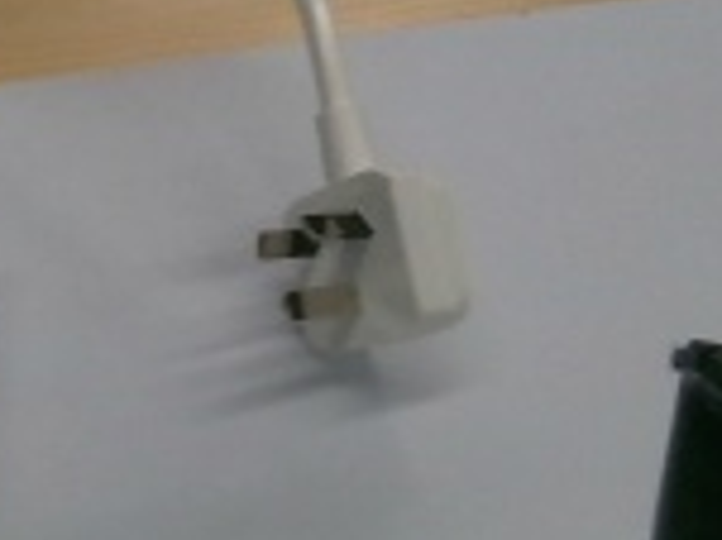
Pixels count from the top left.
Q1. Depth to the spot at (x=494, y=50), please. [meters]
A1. Approx. 0.355 m.

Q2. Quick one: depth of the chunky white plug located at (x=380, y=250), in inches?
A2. Approx. 8.8 in.

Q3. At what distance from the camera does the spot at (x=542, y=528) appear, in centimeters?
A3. Approx. 22.7 cm.

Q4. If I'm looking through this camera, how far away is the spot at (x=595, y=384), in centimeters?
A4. Approx. 26.1 cm.

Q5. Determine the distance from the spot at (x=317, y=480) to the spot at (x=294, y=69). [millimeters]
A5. Approx. 147 mm.

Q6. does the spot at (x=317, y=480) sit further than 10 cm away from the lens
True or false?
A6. True.

